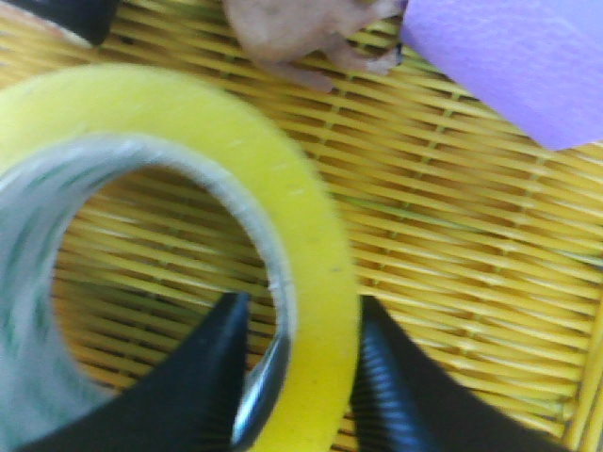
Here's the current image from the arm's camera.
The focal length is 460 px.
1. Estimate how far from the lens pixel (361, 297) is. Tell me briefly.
105 millimeters from the camera.
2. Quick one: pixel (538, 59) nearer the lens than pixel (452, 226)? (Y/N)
Y
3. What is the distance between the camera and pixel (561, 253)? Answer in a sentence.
I'd say 152 millimeters.
